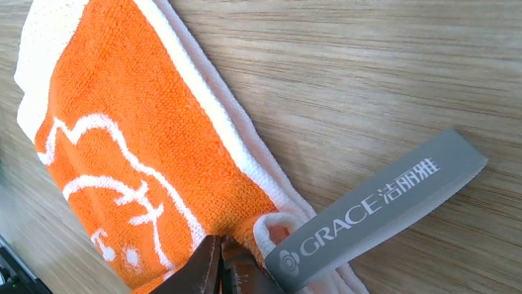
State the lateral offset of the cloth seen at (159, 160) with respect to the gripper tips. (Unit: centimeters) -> 2.4 left
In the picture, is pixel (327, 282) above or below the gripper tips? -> below
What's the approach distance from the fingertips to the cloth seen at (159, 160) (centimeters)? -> 2.7
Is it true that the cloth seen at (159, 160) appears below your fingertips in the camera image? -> no
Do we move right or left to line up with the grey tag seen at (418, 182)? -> right
